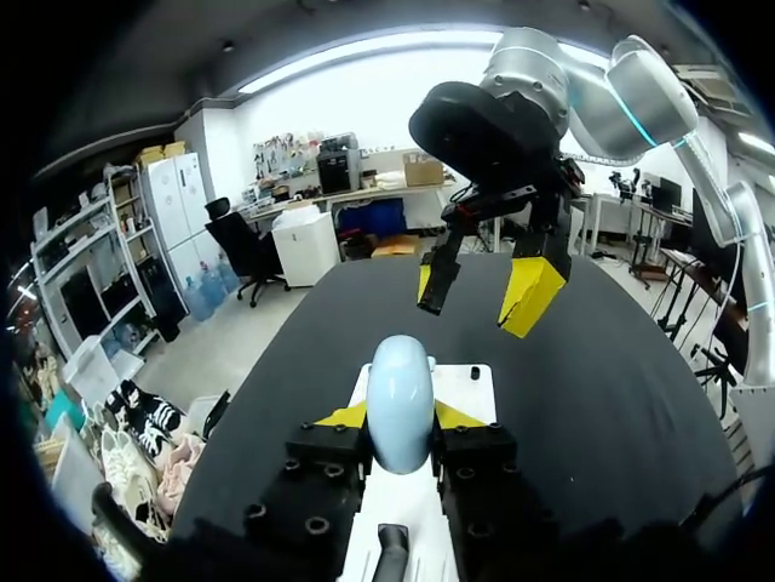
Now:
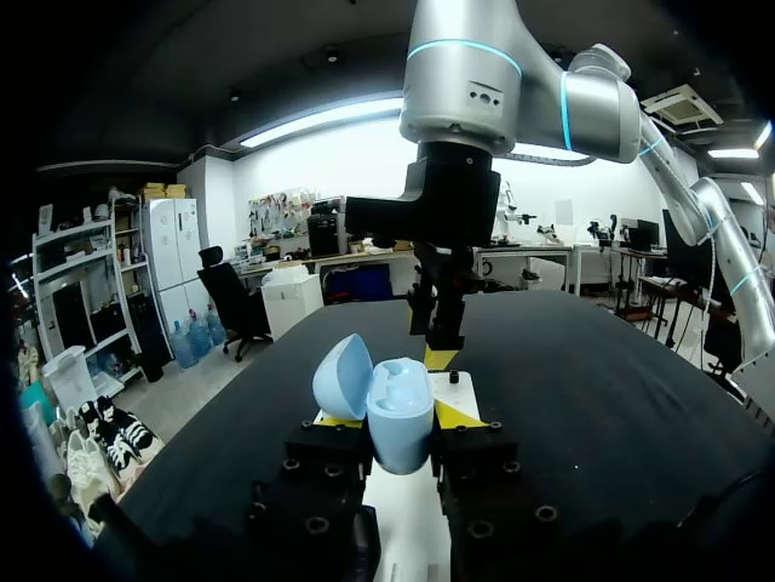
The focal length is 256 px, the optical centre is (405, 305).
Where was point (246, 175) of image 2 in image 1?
[248, 119]
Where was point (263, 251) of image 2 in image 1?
[272, 192]
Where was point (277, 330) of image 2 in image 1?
[290, 273]
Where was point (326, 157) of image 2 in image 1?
[332, 93]
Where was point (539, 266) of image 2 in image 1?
hidden
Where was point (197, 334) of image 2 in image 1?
[210, 285]
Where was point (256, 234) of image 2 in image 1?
[263, 176]
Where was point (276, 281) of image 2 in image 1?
[287, 224]
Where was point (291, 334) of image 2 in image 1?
[304, 303]
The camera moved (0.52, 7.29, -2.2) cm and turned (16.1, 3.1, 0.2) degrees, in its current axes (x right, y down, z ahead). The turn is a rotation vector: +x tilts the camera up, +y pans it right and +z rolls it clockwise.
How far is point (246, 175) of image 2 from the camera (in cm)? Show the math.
Match in image 1: (248, 119)
Lens distortion: too large to triangulate
Depth ≈ 292.3 cm
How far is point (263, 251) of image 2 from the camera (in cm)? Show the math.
Match in image 1: (272, 192)
Lens distortion: too large to triangulate
Depth ≈ 305.7 cm
